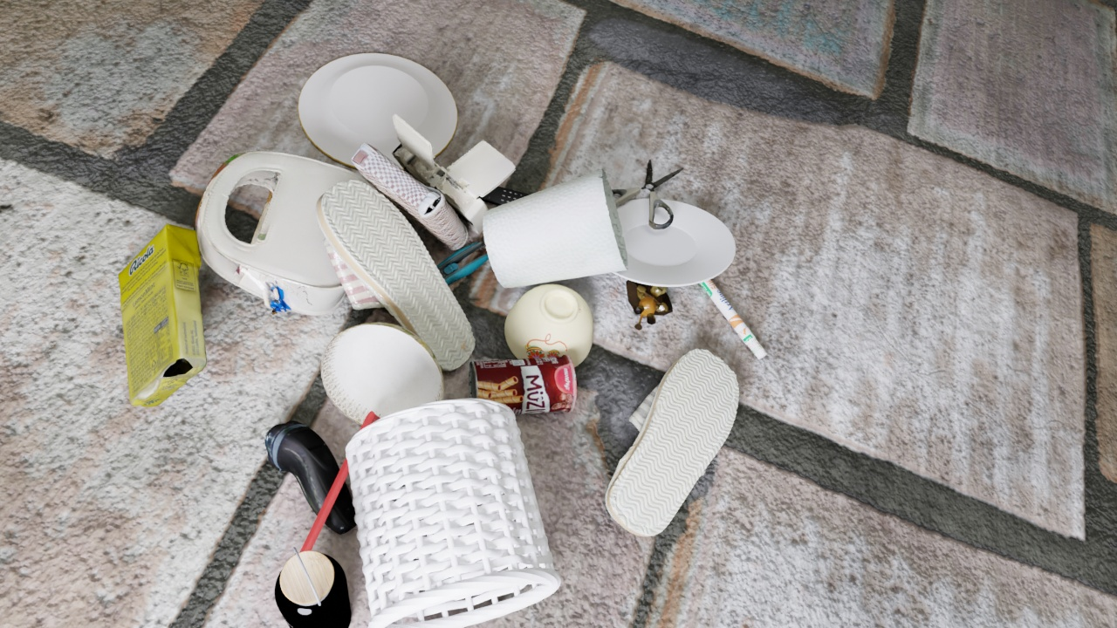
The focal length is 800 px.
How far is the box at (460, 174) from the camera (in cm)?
103.2
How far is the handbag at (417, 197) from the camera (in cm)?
100.9
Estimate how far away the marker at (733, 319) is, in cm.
111.5
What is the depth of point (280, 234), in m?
0.942
